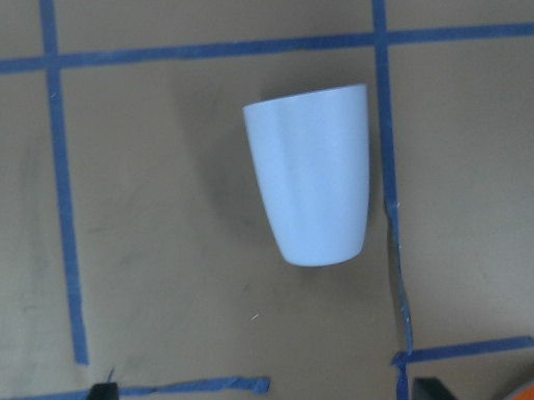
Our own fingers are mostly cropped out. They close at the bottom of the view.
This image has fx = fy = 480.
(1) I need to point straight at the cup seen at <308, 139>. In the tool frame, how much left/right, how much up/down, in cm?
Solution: Right: 3.5 cm, up: 9.1 cm.
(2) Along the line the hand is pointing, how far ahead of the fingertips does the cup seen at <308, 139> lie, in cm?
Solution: Around 13.2 cm.
